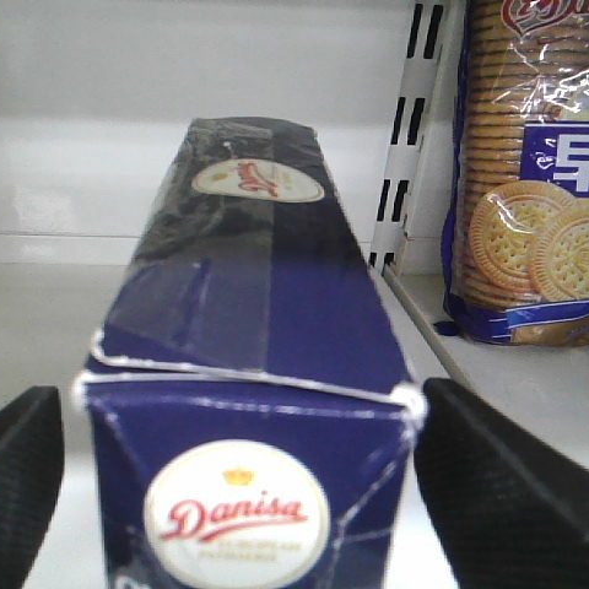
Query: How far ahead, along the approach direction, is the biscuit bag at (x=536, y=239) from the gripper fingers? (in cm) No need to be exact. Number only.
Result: 17
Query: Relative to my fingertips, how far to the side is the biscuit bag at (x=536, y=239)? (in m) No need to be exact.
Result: 0.14 to the right
